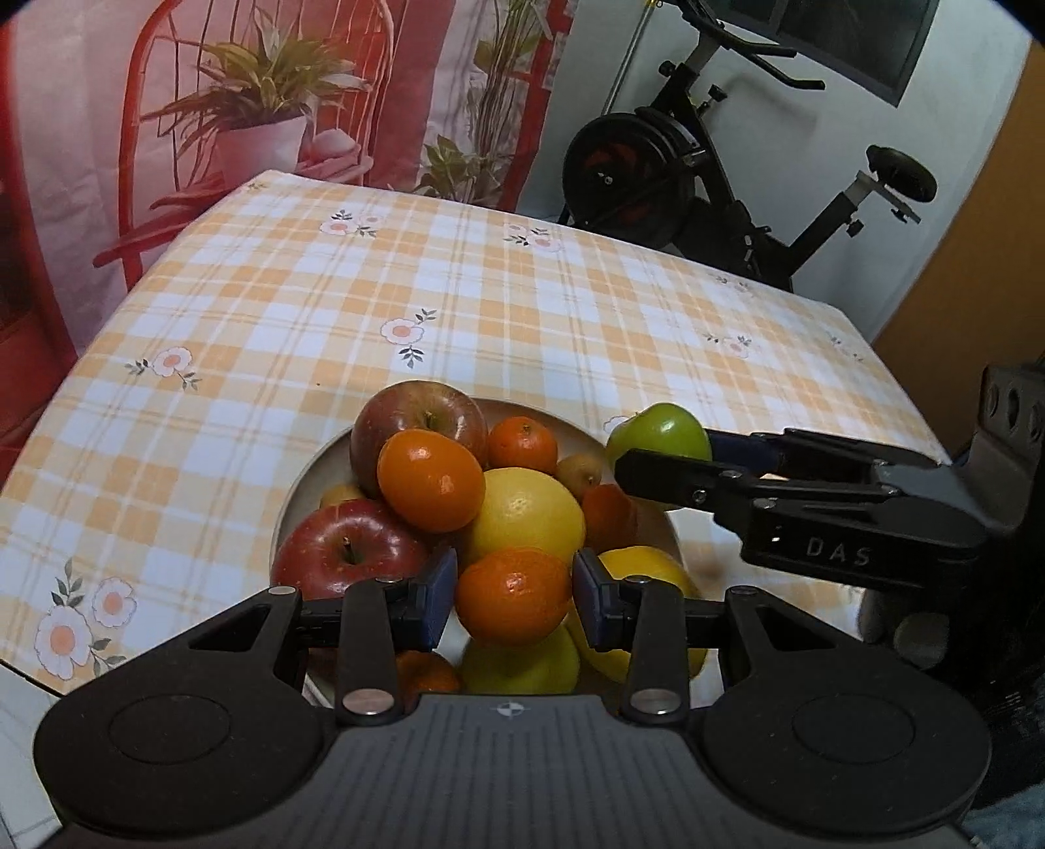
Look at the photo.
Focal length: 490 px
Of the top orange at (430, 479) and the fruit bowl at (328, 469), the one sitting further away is the fruit bowl.
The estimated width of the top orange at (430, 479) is 4.2 centimetres.
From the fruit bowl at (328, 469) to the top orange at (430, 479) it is 8.2 centimetres.
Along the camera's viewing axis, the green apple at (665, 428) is 19.1 centimetres out.
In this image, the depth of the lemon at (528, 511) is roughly 19.0 centimetres.
